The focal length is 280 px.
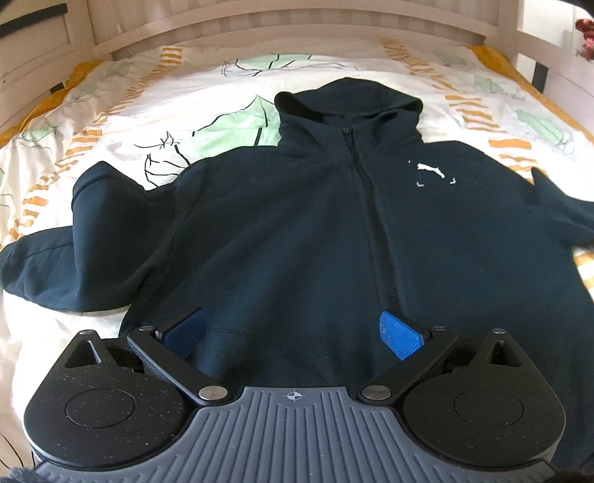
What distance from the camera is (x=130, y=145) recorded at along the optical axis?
1.303 feet

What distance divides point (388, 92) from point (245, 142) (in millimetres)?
250

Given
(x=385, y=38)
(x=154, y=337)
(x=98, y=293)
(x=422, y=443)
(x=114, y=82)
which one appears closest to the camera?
(x=422, y=443)

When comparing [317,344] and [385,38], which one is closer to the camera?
[317,344]

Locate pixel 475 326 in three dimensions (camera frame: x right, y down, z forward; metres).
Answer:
(0.129, 0.054, 0.159)

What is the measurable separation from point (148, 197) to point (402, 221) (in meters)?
0.252

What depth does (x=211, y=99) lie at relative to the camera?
45.9cm

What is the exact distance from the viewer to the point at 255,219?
242 millimetres

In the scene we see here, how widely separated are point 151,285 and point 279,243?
0.108 metres

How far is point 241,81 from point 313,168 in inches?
13.23

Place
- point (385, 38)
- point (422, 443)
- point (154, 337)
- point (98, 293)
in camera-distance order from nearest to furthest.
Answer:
point (422, 443)
point (154, 337)
point (98, 293)
point (385, 38)

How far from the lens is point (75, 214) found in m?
0.196

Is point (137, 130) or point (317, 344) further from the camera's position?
point (137, 130)

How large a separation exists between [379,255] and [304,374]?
0.109 metres

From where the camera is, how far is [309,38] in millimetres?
757

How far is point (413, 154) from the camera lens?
286 millimetres

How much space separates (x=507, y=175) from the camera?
256 mm

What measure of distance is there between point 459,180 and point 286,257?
0.205m

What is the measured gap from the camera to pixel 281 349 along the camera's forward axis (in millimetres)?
168

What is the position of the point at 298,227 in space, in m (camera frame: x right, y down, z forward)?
(0.004, -0.018, 0.233)

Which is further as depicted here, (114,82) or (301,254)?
(114,82)

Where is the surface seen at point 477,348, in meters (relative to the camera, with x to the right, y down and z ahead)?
(0.065, 0.035, 0.077)

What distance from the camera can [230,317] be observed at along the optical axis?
0.182m
